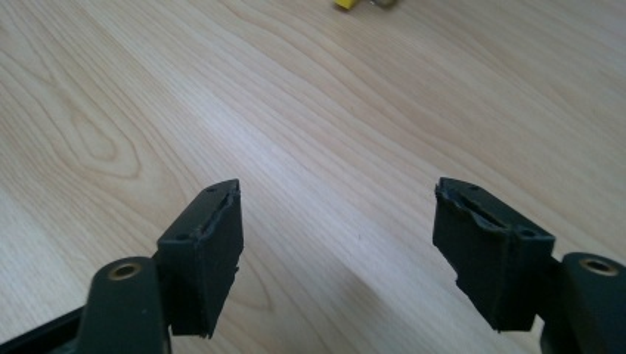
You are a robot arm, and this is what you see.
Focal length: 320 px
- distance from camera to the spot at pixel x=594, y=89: 23.1 cm
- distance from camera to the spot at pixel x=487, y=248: 7.1 cm
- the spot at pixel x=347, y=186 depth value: 14.8 cm
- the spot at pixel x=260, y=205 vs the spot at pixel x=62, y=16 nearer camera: the spot at pixel x=260, y=205
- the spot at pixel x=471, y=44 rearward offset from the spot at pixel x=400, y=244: 9.5 cm
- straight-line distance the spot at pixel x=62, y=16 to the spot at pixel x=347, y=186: 17.9 cm
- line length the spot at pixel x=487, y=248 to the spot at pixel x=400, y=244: 6.8 cm
